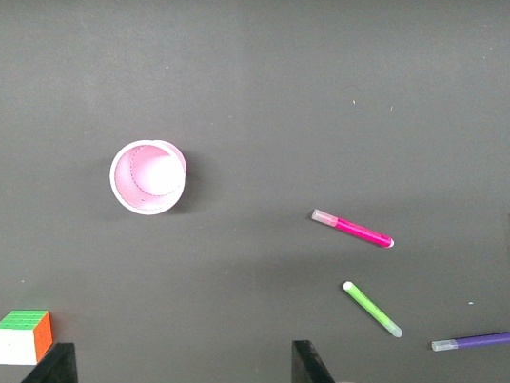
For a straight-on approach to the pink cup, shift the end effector 73 mm to the left and 111 mm up.
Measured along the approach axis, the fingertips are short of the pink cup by 368 mm.
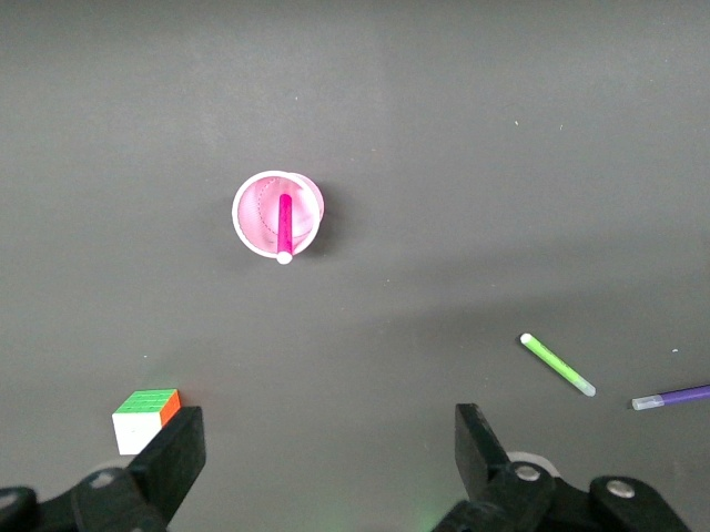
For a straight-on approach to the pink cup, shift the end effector 112 mm to the left and 103 mm up.
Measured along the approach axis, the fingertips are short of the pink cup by 354 mm.
